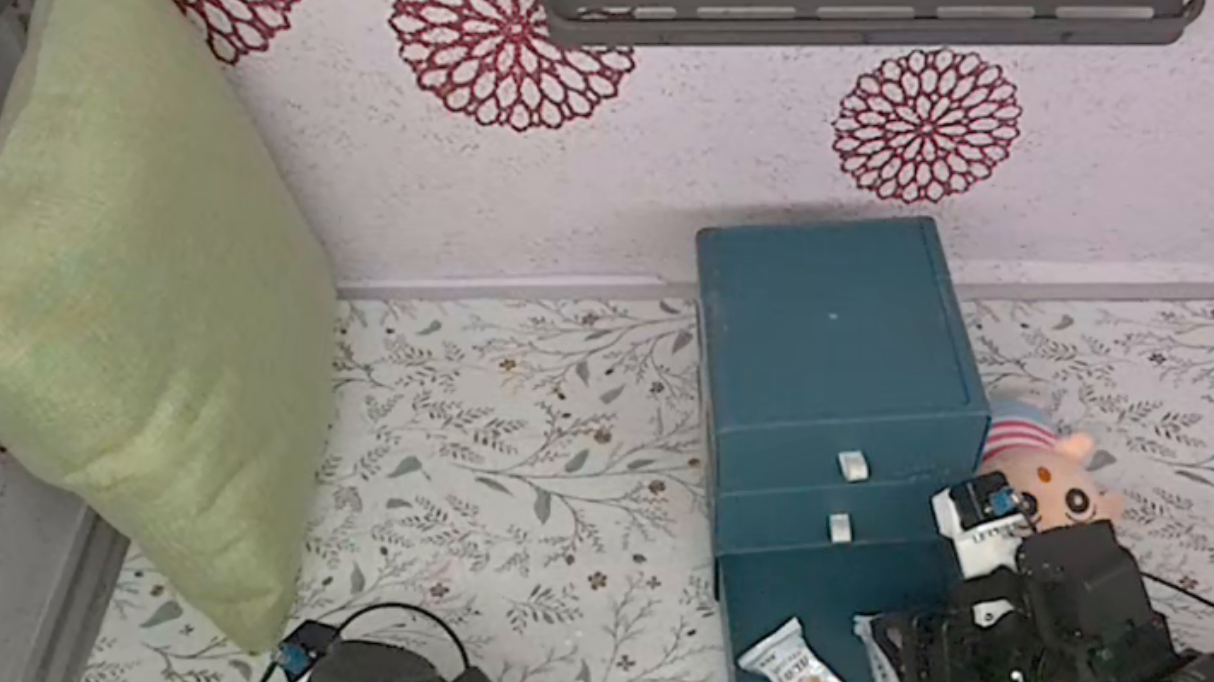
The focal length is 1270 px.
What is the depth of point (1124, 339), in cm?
121.4
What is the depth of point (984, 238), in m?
1.256
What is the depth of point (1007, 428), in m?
1.054
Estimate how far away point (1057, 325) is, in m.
1.224
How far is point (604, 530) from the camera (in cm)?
107.0
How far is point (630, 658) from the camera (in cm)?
99.1
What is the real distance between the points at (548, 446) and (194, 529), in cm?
32.4
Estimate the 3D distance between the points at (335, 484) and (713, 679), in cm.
37.8
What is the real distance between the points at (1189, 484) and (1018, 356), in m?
0.194
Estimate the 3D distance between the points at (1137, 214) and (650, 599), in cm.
61.0
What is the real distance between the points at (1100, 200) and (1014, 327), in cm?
14.8
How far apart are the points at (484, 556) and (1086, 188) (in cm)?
65.9
